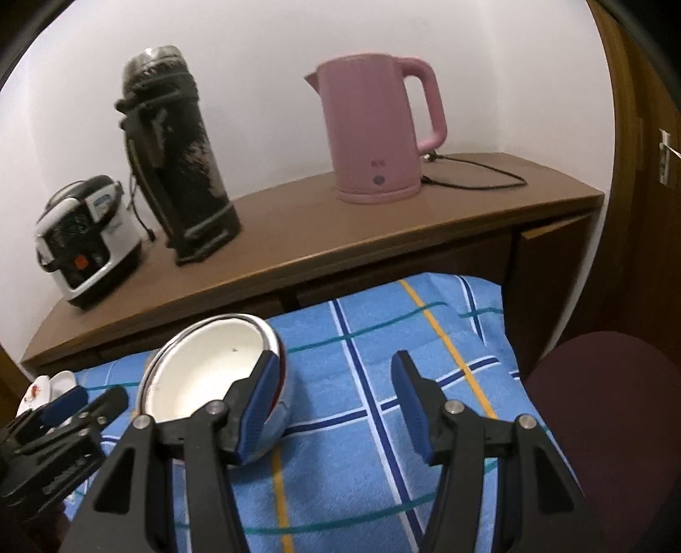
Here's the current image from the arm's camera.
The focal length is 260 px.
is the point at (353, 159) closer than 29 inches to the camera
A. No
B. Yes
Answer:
B.
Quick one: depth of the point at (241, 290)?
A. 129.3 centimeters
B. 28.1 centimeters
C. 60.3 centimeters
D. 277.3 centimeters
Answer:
B.
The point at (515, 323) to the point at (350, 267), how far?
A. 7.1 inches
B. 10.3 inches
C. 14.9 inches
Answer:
C.
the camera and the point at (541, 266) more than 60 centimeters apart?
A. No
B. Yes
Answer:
A.
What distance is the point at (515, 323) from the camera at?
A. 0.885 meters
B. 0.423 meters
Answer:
B.
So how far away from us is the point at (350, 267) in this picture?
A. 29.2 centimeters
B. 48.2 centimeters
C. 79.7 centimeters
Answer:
A.
